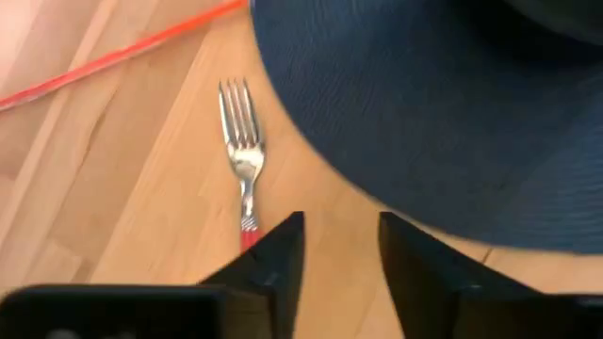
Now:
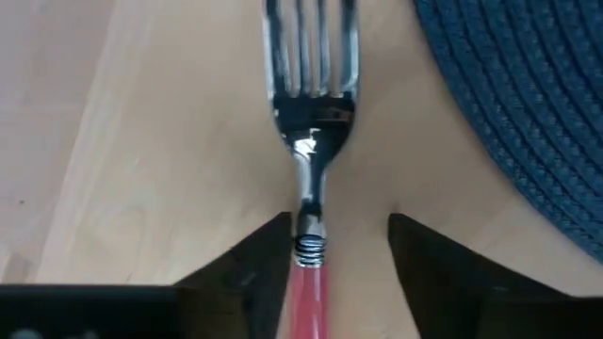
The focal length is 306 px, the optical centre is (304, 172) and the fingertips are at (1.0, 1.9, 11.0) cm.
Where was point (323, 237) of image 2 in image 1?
[255, 216]
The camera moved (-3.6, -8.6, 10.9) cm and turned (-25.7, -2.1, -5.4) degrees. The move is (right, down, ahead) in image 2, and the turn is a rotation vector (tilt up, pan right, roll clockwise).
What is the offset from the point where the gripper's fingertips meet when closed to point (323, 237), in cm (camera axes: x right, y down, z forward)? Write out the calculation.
Match in image 1: (255, 216)
Lens distortion: small
Without the rotation = (255, 216) rotated by (25.7, 2.1, 5.4) degrees = (268, 71)
Disparity in y = 71 - 237 = -166 px
Pixels from centre = 71 - 172 = -101 px
Depth = (focal length * move down - pixels from centre * move ahead) / disparity = (306 * (-8.6) - (-101) * 10.9) / (-166) = (-2631.6 - (-1100.9)) / (-166) = -1530.7 / (-166) = 9.2 cm
Right of the camera = (x - centre x) * depth / focal length = (323 - 304) * 9.2 / 306 = 0.6 cm
Down from the camera = (y - centre y) * depth / focal length = (237 - 172) * 9.2 / 306 = 2.0 cm
From the fingertips = (right, down, depth) - fingertips = (0.6, 2.0, 9.2) - (1.0, 1.9, 11.0) = (-0.4, 0.1, -1.8) cm
Would the fingertips close on that exact spot? yes
